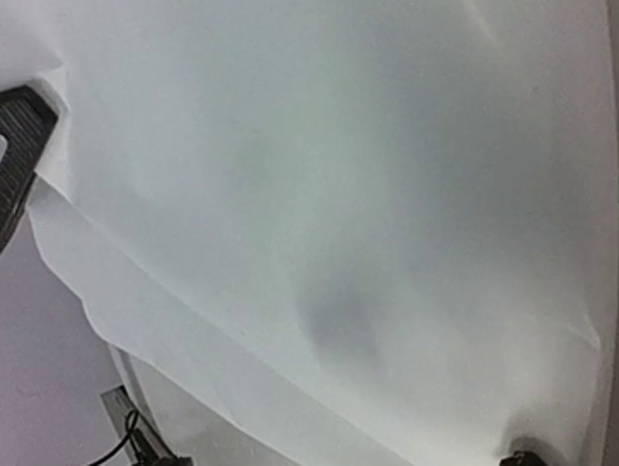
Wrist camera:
**Camera distance of the surface at 587,246? Give it in centimeters. Tell me briefly.**
Estimated at 6.6cm.

**Camera distance of the surface at 570,461? Give it in centimeters. Tell me briefly.**
Estimated at 8.3cm.

**Camera distance of the surface at 118,374? Give it in centimeters. Tell me briefly.**
Estimated at 76.7cm.

**Camera distance of the surface at 433,442? Give it in centimeters. Tell me briefly.**
Estimated at 11.2cm.

**Camera distance of the surface at 326,118? Give it in centimeters. Tell me briefly.**
Estimated at 9.7cm.

**Camera distance of the surface at 2,284? Give it in centimeters. Tell me briefly.**
Estimated at 68.3cm.

**Report the depth value at the surface at 101,417. Give it in centimeters. Tell me briefly.**
About 75.7cm from the camera.

**Give an estimate of the distance between the surface at 570,461 and the surface at 326,118. Give it in centimeters. Answer in a sentence.**
That's roughly 7.0cm.

